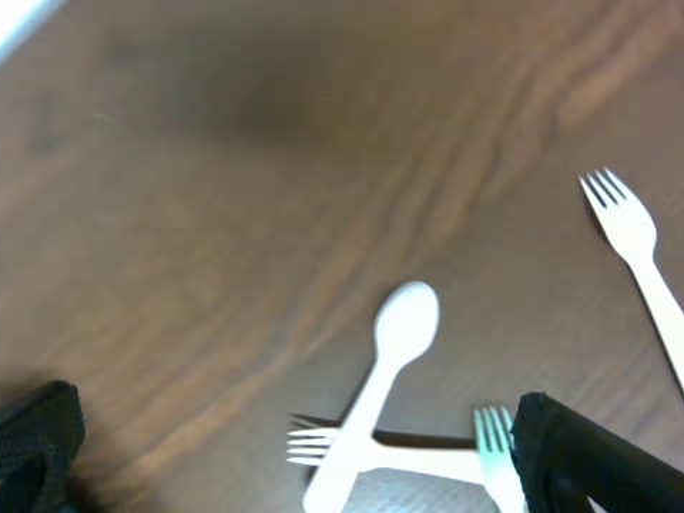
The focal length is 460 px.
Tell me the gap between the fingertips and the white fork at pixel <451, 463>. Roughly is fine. 9 inches
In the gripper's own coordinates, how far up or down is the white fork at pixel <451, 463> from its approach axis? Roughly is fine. 6 inches down
